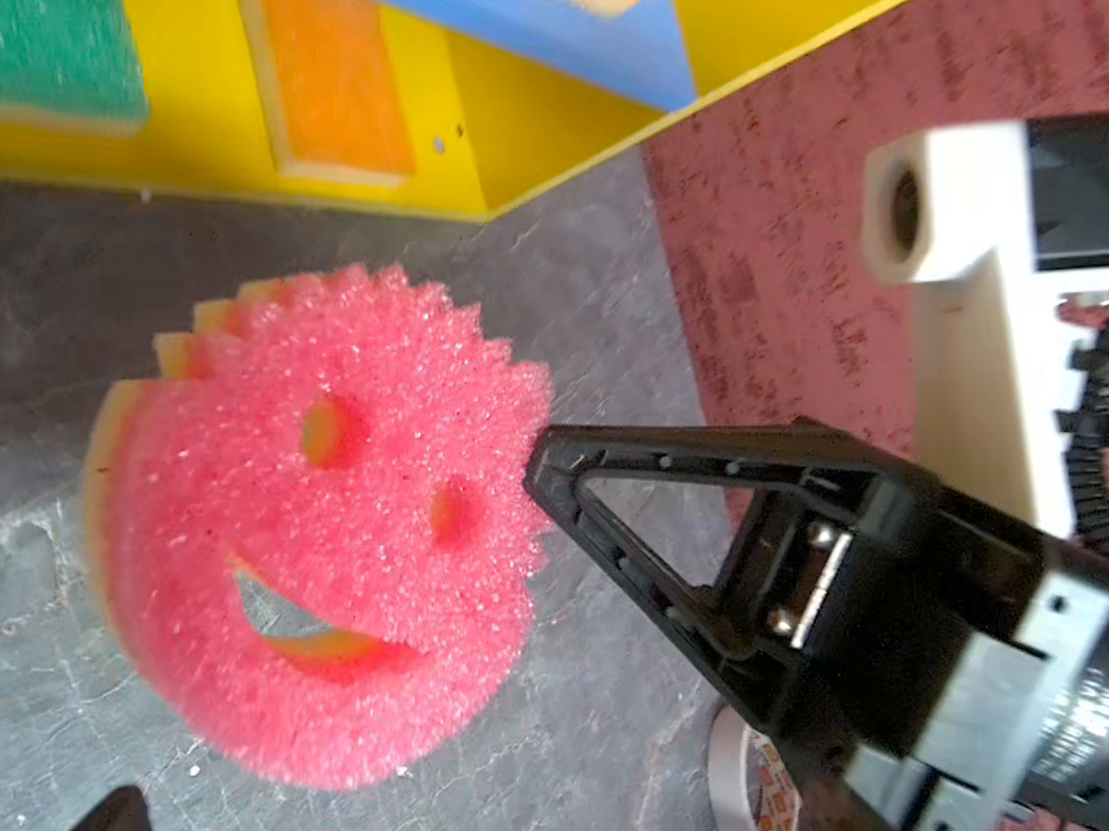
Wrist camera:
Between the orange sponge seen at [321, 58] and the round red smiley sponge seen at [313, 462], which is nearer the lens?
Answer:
The round red smiley sponge.
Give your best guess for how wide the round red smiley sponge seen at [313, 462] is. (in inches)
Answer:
3.8 inches.
